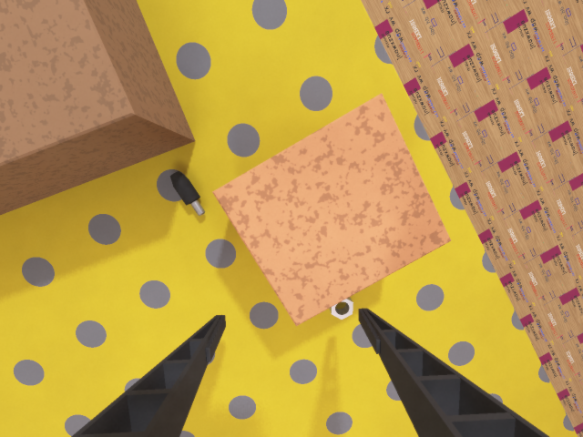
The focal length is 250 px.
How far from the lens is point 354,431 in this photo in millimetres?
216

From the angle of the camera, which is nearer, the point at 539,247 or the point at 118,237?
the point at 118,237

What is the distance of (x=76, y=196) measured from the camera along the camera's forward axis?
0.574 ft

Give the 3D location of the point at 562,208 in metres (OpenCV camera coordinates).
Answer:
(0.993, -0.035, 0.927)

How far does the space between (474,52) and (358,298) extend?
3.385 ft

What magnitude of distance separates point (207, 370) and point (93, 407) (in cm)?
9.6

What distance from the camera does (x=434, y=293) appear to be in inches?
7.82

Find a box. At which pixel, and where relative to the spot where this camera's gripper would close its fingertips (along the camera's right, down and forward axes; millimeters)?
(334,211), offset (20, -60, -28)

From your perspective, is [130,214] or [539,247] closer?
[130,214]

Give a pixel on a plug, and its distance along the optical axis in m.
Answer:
(187,191), 0.167 m

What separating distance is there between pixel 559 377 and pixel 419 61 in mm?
1371

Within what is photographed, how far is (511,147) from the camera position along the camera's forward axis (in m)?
0.883

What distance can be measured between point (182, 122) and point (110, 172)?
62mm

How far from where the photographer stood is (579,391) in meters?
1.057

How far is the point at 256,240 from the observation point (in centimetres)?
11.7

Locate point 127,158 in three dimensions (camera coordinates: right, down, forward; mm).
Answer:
(-100, -36, 154)

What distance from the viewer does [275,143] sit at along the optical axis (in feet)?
0.576

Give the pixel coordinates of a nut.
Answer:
[342, 310]

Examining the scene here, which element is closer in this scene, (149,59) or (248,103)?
(149,59)

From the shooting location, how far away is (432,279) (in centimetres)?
19.7
